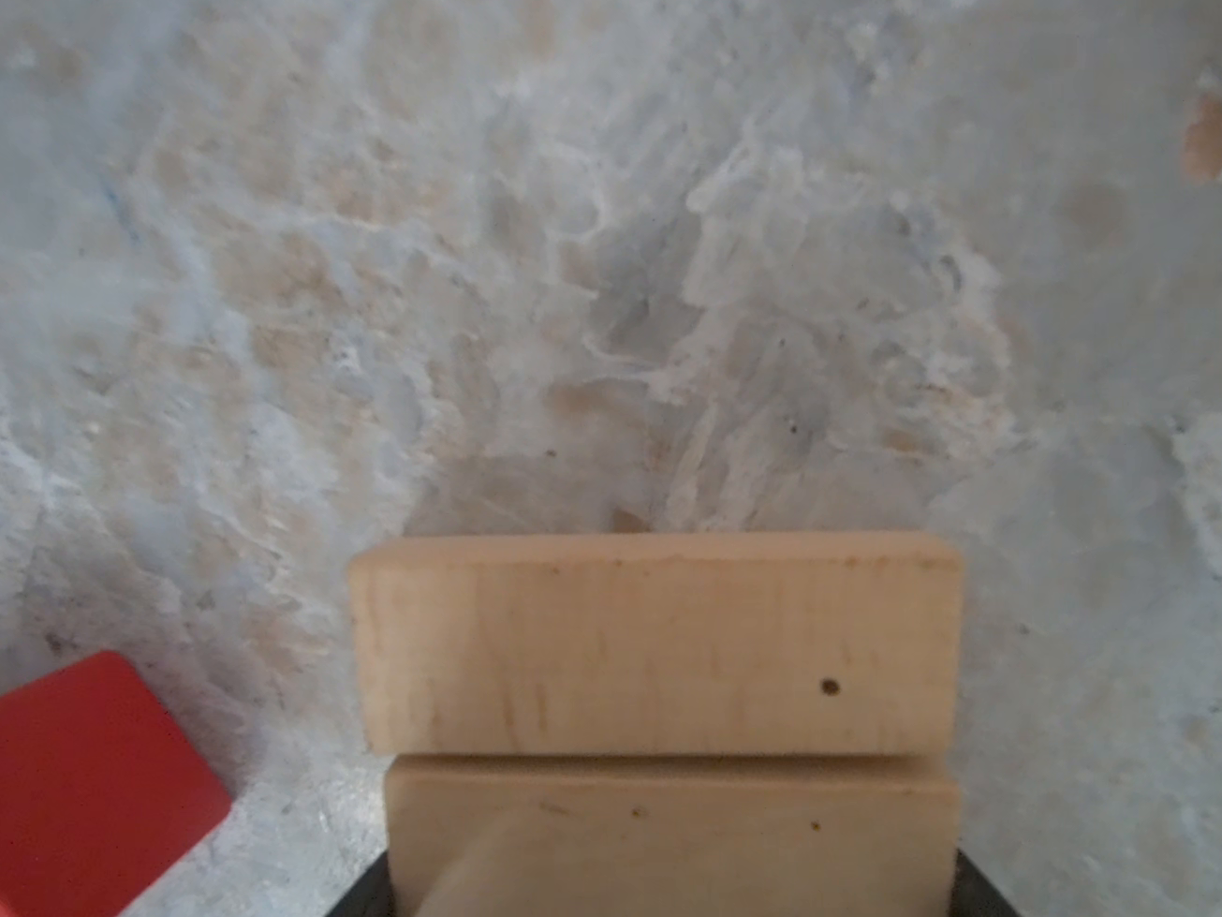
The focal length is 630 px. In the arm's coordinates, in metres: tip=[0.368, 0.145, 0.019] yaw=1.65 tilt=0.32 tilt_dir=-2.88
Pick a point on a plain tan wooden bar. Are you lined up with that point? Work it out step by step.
Plain tan wooden bar: pixel (672, 853)
Where the gripper would land: (664, 885)
Gap right in the image ~ 0.002 m
Gap up in the image ~ 0.013 m
Image right, in the arm's axes = (cos(yaw), sin(yaw)) = (cos(1.65), sin(1.65)) = (-0.079, 0.997)
Image up, in the arm's axes = (-sin(yaw), cos(yaw)) = (-0.997, -0.079)
Move = gap right * image right + gap up * image up = 0.002 * (-0.079, 0.997) + 0.013 * (-0.997, -0.079) = (-0.013, 0.001) m
Target = tip + move = (0.368, 0.145) + (-0.013, 0.001) = (0.355, 0.146) m
Length of the move = sqrt((-0.013)**2 + 0.001**2) = 0.013 m
Lined up (within 0.02 m)? 0.013 < 0.02, so yes
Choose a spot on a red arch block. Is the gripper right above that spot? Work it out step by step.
Red arch block: pixel (0, 823)
Where the gripper would land: (664, 885)
Gap right in the image ~ -0.077 m
Gap up in the image ~ 0.021 m
Image right, in the arm's axes = (cos(yaw), sin(yaw)) = (cos(1.65), sin(1.65)) = (-0.079, 0.997)
Image up, in the arm's axes = (-sin(yaw), cos(yaw)) = (-0.997, -0.079)
Move = gap right * image right + gap up * image up = -0.077 * (-0.079, 0.997) + 0.021 * (-0.997, -0.079) = (-0.015, -0.078) m
Target = tip + move = (0.368, 0.145) + (-0.015, -0.078) = (0.353, 0.067) m
Length of the move = sqrt((-0.015)**2 + (-0.078)**2) = 0.079 m
Lined up (within 0.02 m)? 0.079 >= 0.02, so no
